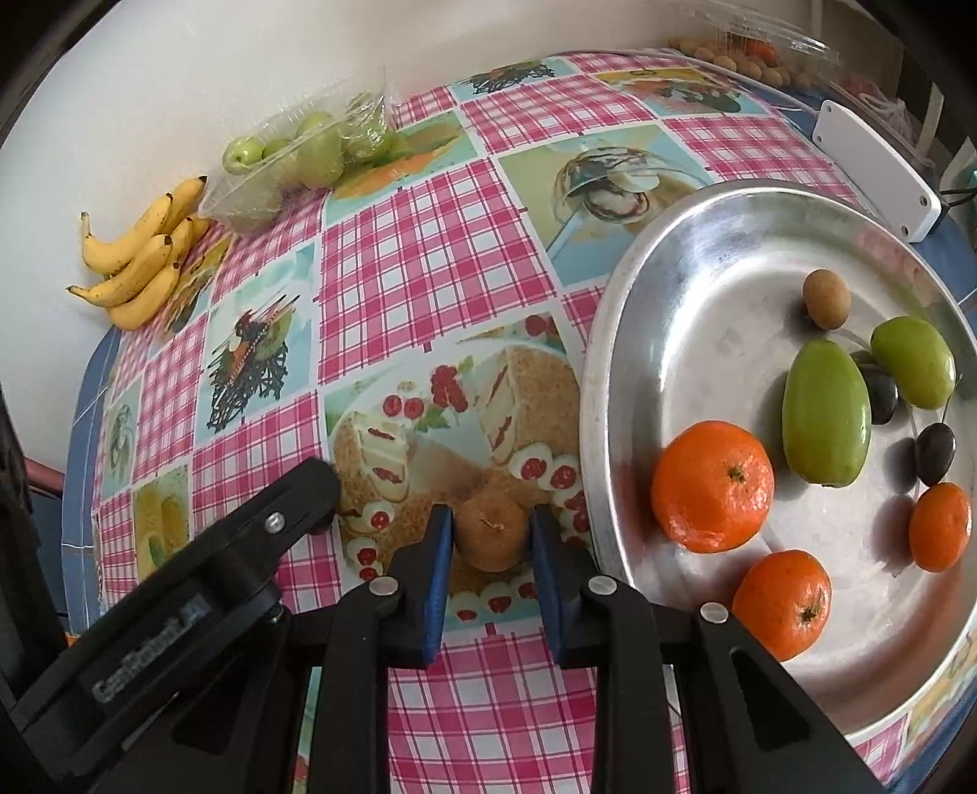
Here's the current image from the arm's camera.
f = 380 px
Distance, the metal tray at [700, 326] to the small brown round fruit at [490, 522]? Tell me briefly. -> 11.2cm
